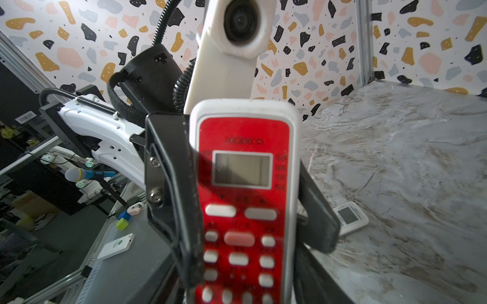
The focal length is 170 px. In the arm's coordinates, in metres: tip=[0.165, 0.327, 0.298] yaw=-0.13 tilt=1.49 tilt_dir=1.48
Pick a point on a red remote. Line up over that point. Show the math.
Red remote: pixel (244, 133)
Where the gripper would land: (237, 248)
Offset right in the picture ≈ 0.027 m
Offset up in the picture ≈ 0.015 m
Picture right, in the arm's axes = (cos(yaw), sin(yaw)) = (cos(-0.13), sin(-0.13)) = (0.992, -0.130)
Picture up, in the arm's axes = (-sin(yaw), cos(yaw)) = (0.130, 0.992)
Move = offset right × picture right + offset up × picture up = 0.027 × (0.992, -0.130) + 0.015 × (0.130, 0.992) = (0.029, 0.011) m
Goal = tip + move = (0.165, 0.327) + (0.029, 0.011) = (0.194, 0.338) m
Distance to move = √(0.029² + 0.011²) = 0.031 m
Lined up to begin with (within 0.02 m)? 0.031 ≥ 0.02, so no
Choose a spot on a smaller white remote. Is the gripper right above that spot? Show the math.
Smaller white remote: pixel (352, 217)
Where the gripper would land: (237, 248)
Offset right in the picture ≈ 0.125 m
Offset up in the picture ≈ 0.159 m
Picture right, in the arm's axes = (cos(yaw), sin(yaw)) = (cos(-0.13), sin(-0.13)) = (0.992, -0.130)
Picture up, in the arm's axes = (-sin(yaw), cos(yaw)) = (0.130, 0.992)
Move = offset right × picture right + offset up × picture up = 0.125 × (0.992, -0.130) + 0.159 × (0.130, 0.992) = (0.145, 0.141) m
Goal = tip + move = (0.165, 0.327) + (0.145, 0.141) = (0.310, 0.468) m
Distance to move = √(0.145² + 0.141²) = 0.202 m
Lined up (within 0.02 m)? 0.202 ≥ 0.02, so no
